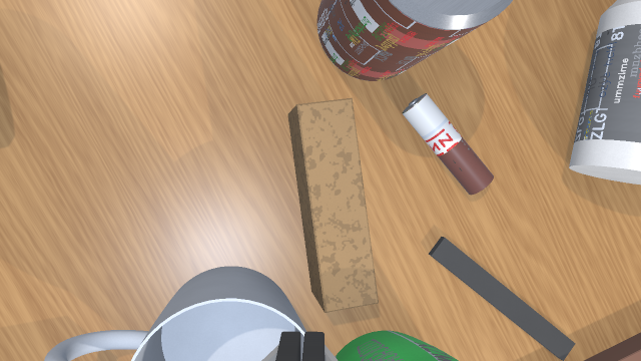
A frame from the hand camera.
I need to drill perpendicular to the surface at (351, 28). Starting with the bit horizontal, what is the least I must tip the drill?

0 degrees.

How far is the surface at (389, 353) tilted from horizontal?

85 degrees.

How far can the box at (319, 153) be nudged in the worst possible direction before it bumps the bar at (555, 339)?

4.7 centimeters.

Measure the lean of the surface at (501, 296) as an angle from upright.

90 degrees.

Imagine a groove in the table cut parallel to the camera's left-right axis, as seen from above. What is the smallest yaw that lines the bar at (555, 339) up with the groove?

38 degrees.

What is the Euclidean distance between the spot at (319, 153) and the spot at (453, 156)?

9.0 centimeters.

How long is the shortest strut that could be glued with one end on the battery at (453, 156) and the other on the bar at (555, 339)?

3.0 centimeters.

